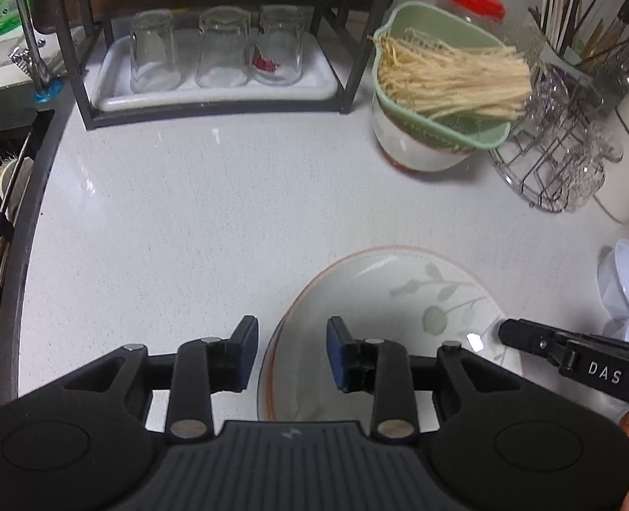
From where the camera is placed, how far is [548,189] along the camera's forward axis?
1.359 feet

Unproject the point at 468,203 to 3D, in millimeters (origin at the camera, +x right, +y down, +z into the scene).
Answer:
(172, -57, 364)

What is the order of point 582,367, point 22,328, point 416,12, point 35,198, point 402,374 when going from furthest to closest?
point 416,12, point 35,198, point 22,328, point 582,367, point 402,374

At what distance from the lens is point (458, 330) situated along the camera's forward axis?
0.837 ft

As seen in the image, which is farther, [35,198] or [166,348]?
[35,198]

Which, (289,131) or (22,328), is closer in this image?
(22,328)

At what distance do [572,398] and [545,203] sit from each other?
0.257 meters

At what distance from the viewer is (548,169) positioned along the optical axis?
1.417 ft

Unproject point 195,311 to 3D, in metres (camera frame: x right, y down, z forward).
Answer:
(-0.087, 0.042, 0.248)

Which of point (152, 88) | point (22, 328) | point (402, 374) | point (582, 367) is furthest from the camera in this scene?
point (152, 88)

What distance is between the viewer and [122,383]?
71 mm

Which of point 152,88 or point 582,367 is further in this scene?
point 152,88

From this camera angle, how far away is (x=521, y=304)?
32.0cm

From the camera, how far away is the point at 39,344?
0.664 feet

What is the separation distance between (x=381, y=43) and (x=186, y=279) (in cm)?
26.1

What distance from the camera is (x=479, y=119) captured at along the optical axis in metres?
0.286

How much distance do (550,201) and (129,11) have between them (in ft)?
1.868

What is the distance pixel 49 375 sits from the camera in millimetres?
195

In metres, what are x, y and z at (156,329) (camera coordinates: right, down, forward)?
(-0.114, 0.055, 0.234)

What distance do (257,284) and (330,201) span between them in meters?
0.105

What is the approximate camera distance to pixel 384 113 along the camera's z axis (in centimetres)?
29.3

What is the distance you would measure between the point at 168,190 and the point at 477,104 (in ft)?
0.940

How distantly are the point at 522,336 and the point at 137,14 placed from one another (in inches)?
17.88
